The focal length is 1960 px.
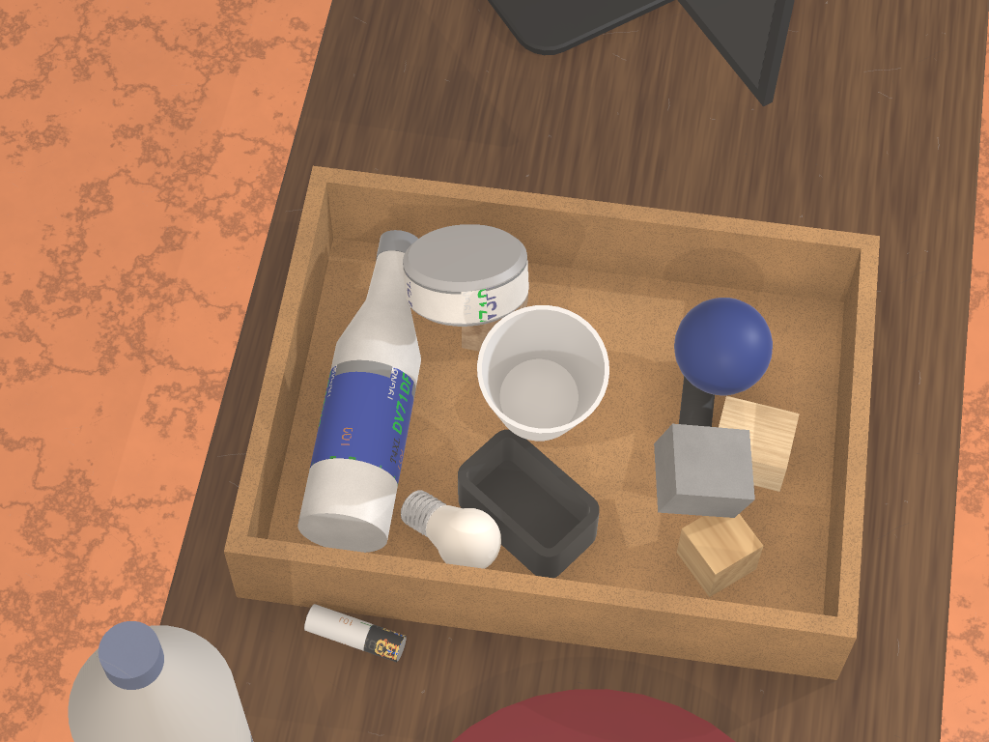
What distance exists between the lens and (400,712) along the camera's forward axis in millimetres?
1268

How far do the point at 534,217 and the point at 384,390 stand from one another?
17.1 cm

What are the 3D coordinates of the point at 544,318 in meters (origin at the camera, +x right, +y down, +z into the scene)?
(0.032, -0.034, 1.272)

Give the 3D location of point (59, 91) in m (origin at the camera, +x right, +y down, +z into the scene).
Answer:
(-0.564, -0.362, 2.538)

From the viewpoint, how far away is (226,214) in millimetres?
2448

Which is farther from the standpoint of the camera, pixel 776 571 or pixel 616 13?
pixel 616 13

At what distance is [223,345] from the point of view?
235.6cm

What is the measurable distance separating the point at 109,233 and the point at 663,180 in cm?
113.5

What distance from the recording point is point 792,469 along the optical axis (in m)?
1.352

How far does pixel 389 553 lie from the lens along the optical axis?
1.319m

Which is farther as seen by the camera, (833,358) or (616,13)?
(616,13)

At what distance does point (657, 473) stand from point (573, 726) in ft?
0.566

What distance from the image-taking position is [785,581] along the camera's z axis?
131.1cm

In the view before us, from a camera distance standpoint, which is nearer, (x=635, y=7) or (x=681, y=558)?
(x=681, y=558)

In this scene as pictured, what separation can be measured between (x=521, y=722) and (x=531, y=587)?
8.8 cm

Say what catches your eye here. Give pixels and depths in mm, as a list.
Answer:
- block (764, 438): 1324 mm
- bottle (365, 414): 1302 mm

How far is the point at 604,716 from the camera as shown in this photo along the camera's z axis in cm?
124.9

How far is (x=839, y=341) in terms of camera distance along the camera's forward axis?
140.2 centimetres
